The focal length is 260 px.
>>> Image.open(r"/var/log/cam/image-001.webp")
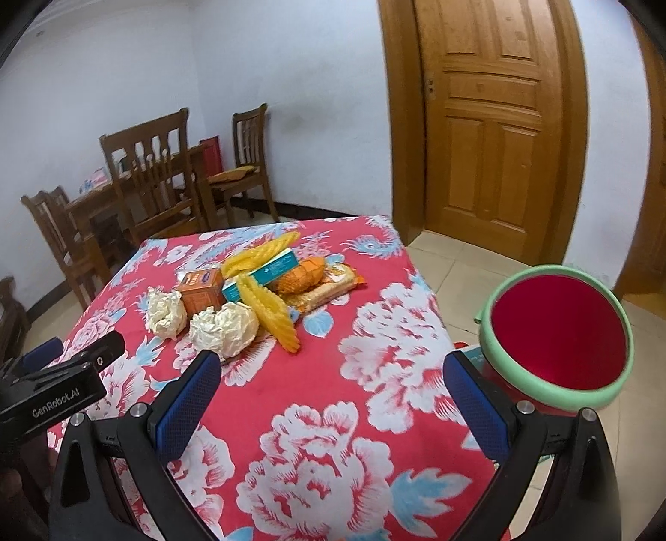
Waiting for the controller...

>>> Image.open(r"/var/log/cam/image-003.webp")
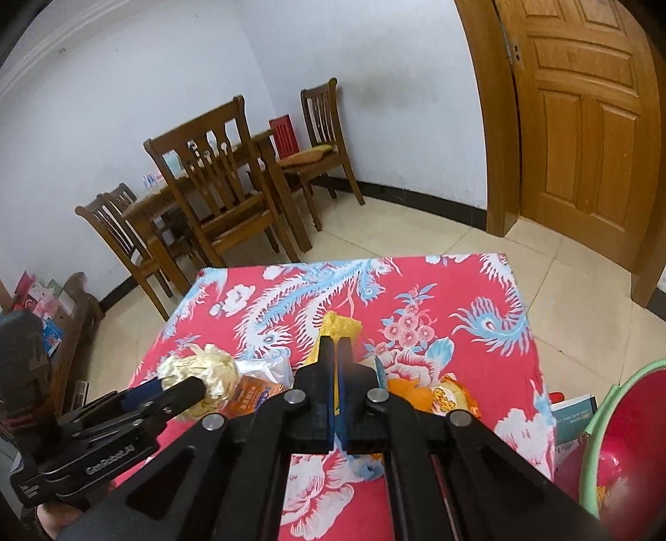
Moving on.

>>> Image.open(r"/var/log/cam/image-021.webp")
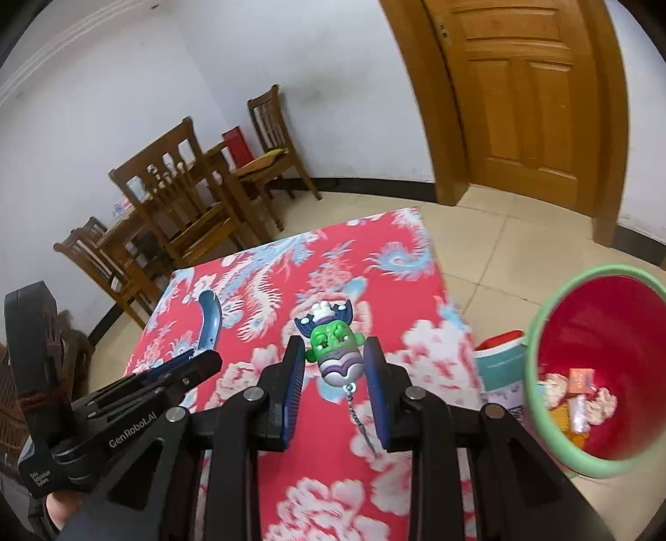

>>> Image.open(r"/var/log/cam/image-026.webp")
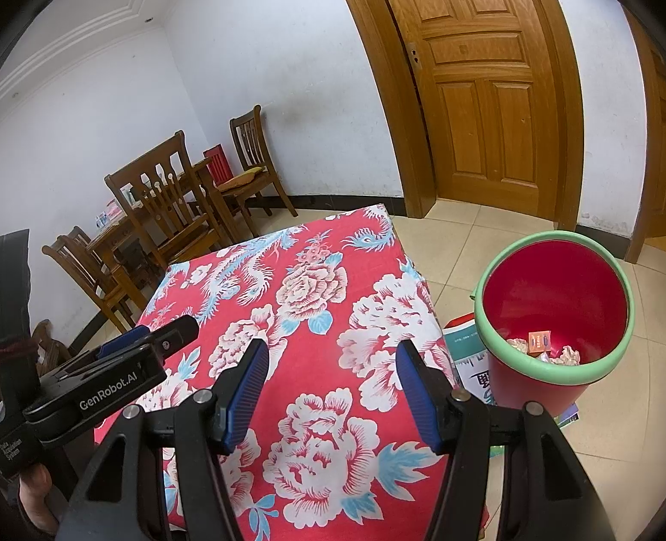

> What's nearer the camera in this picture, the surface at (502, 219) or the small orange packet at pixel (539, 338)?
The small orange packet at pixel (539, 338)
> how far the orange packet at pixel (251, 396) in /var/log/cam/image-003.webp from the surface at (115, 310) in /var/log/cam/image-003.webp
2.600 m
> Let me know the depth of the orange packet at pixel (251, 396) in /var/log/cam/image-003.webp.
0.214 m
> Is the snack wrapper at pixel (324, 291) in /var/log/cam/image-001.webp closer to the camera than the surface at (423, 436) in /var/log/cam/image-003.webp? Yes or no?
No
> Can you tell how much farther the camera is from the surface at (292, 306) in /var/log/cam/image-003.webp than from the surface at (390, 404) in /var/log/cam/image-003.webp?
0.294 m
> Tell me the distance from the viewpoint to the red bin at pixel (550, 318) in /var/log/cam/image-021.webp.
0.224 m
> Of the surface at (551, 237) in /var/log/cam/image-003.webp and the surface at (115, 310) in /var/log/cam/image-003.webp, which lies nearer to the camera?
The surface at (551, 237) in /var/log/cam/image-003.webp
